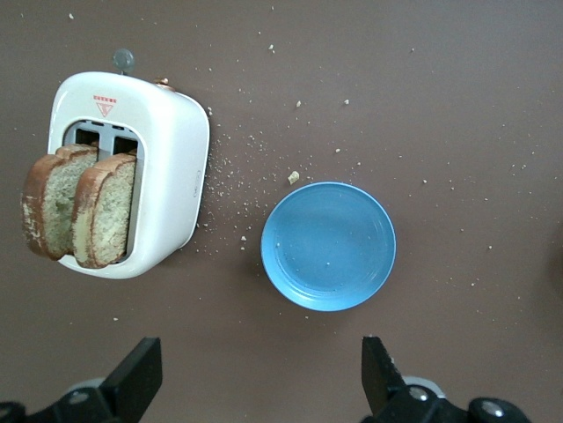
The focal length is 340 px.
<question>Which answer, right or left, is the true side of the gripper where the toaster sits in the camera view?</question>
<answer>left</answer>
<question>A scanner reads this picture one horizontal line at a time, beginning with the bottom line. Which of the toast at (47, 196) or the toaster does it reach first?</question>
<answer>the toast</answer>
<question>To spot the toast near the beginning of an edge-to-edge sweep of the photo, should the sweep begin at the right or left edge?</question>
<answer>left</answer>
